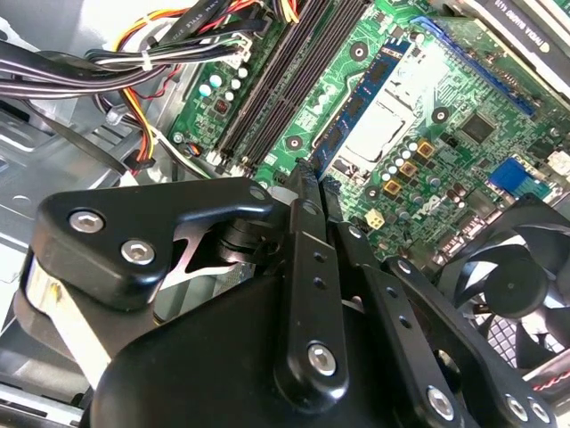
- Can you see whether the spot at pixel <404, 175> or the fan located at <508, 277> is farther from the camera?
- The spot at pixel <404, 175>.
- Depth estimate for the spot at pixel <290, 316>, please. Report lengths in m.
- 0.069 meters.
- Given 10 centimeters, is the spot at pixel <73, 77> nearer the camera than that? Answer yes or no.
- No.
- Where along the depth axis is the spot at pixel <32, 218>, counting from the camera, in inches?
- 5.6 inches.
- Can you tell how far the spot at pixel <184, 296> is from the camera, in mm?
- 300 millimeters.
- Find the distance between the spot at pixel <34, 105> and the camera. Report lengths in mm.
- 172 millimeters.
